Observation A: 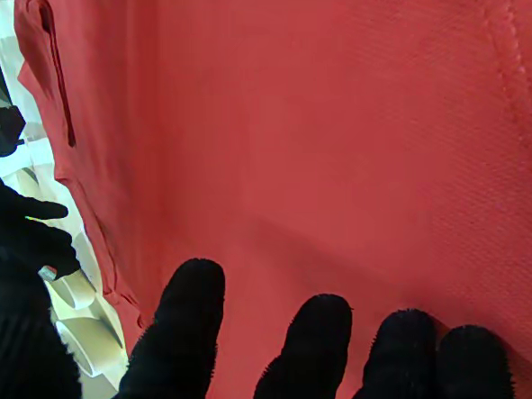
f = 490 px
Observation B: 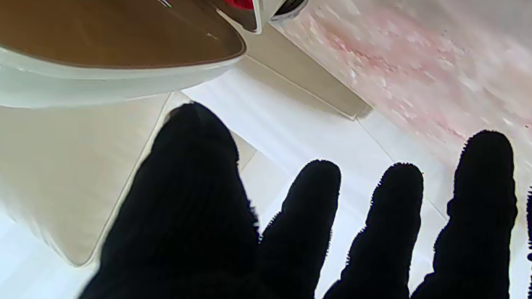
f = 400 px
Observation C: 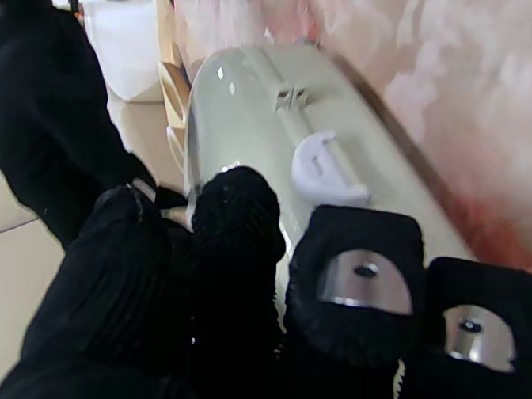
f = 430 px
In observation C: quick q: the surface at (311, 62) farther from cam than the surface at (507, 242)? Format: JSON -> {"estimate": true}
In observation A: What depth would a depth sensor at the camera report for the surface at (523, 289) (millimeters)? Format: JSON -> {"estimate_mm": 124}
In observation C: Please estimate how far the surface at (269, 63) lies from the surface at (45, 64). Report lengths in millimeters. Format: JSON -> {"estimate_mm": 121}
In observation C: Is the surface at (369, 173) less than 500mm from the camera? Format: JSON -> {"estimate": true}
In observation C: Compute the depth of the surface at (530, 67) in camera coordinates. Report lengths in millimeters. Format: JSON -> {"estimate_mm": 182}
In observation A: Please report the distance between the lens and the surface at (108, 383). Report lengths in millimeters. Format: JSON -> {"estimate_mm": 609}
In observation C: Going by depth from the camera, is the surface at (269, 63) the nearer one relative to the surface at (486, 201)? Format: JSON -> {"estimate": false}
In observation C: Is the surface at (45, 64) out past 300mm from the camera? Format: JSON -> {"estimate": false}
